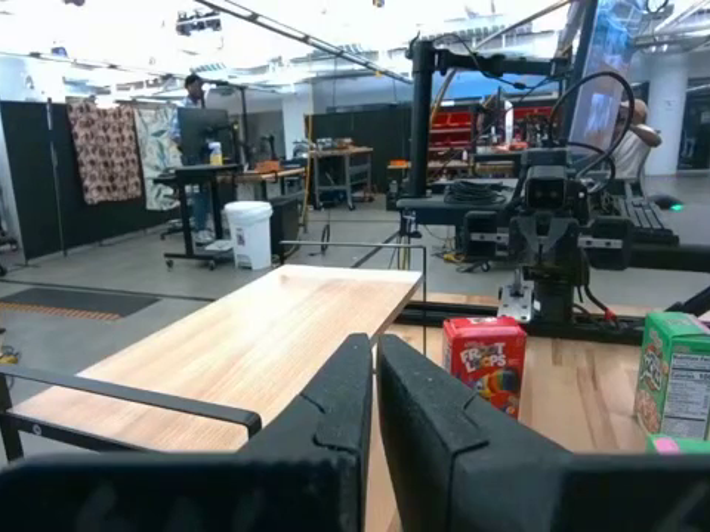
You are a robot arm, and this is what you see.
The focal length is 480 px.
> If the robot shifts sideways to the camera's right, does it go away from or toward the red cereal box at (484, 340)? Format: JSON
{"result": "toward"}
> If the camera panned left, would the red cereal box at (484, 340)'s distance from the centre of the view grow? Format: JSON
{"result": "yes"}
